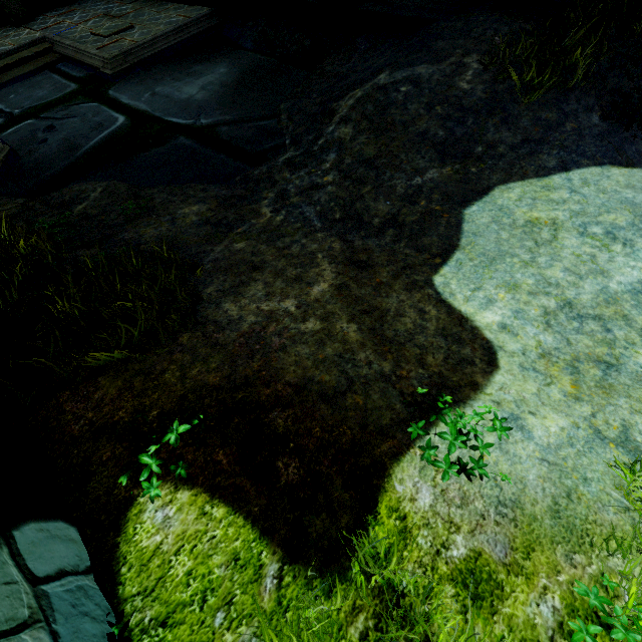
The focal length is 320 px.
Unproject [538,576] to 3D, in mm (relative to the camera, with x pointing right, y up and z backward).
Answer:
(1037, -1219, -1533)

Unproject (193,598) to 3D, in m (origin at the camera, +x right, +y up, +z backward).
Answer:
(-0.59, -1.28, -1.48)

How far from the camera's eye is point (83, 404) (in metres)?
2.33

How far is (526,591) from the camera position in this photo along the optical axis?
4.90ft

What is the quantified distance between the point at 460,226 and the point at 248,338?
2.48 metres

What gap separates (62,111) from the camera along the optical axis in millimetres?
6516

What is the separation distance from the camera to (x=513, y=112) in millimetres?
3920

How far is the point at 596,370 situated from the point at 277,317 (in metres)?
2.49

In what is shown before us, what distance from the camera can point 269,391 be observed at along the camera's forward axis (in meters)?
2.31

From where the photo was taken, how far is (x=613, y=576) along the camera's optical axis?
1523mm

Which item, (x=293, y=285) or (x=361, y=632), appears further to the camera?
(x=293, y=285)

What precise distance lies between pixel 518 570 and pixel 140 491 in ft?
6.62

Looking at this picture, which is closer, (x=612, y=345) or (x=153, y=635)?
(x=153, y=635)

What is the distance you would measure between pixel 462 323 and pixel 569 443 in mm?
1050

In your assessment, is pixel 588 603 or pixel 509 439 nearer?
pixel 588 603

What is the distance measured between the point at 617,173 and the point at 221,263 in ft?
14.2

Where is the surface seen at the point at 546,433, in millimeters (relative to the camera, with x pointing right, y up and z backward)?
(1428, -715, -2035)

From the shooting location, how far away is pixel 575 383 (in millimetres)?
2285

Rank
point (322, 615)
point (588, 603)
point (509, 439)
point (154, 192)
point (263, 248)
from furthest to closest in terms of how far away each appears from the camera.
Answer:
point (154, 192) → point (263, 248) → point (509, 439) → point (588, 603) → point (322, 615)

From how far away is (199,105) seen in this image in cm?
606

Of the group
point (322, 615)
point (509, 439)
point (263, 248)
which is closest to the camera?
point (322, 615)

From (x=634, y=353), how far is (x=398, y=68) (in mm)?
4693

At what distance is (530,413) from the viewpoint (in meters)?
2.13
